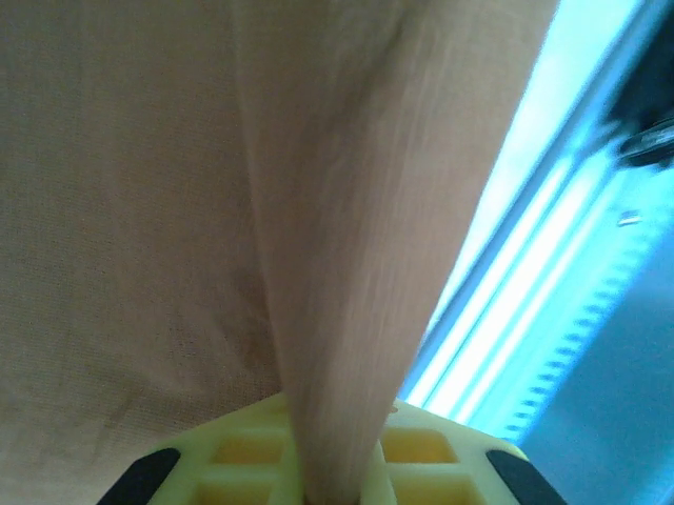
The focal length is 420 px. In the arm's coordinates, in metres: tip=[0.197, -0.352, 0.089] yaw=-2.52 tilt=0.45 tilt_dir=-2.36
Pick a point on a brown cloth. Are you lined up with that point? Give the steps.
Brown cloth: pixel (164, 121)
Where the gripper would land: (248, 278)
Offset right in the image ≈ -0.023 m
Offset up in the image ≈ 0.059 m
Image right, in the arm's axes = (cos(yaw), sin(yaw)) = (cos(-2.52), sin(-2.52)) = (-0.813, -0.582)
Image up, in the arm's axes = (-sin(yaw), cos(yaw)) = (0.582, -0.813)
Move = offset right * image right + offset up * image up = -0.023 * (-0.813, -0.582) + 0.059 * (0.582, -0.813) = (0.053, -0.035) m
Target = tip + move = (0.197, -0.352) + (0.053, -0.035) = (0.250, -0.387) m
Length of the move = sqrt(0.053^2 + (-0.035)^2) = 0.064 m
Lined up (within 0.02 m)? 0.064 >= 0.02, so no
